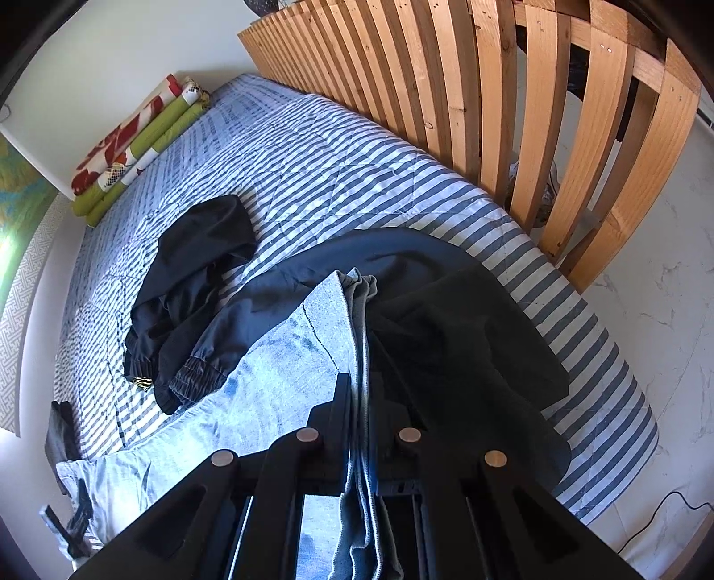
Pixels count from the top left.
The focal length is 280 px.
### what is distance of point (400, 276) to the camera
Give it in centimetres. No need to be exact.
About 24 cm.

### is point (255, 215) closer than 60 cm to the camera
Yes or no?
Yes.

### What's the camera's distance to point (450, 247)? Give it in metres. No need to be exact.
About 0.25 m.

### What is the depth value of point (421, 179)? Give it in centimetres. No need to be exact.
About 31 cm.

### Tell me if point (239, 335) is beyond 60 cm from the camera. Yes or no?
No.

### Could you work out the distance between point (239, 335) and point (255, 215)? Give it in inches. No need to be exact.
About 8 in.

